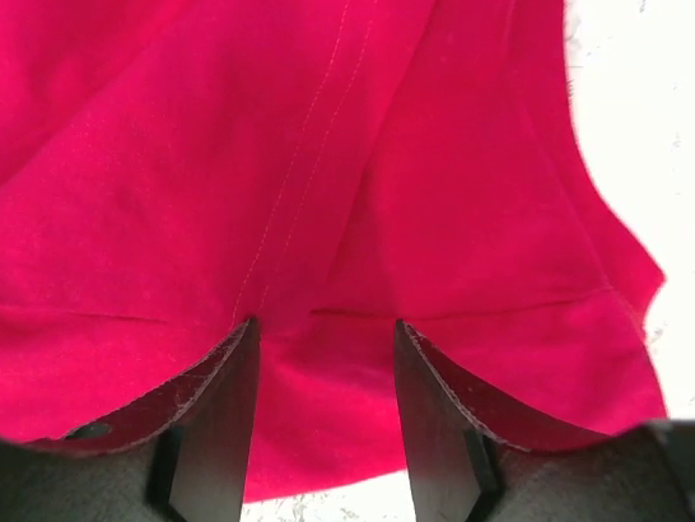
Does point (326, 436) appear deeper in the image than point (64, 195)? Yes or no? yes
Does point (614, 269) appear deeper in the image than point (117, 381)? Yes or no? yes
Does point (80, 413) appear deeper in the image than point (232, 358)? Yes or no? yes
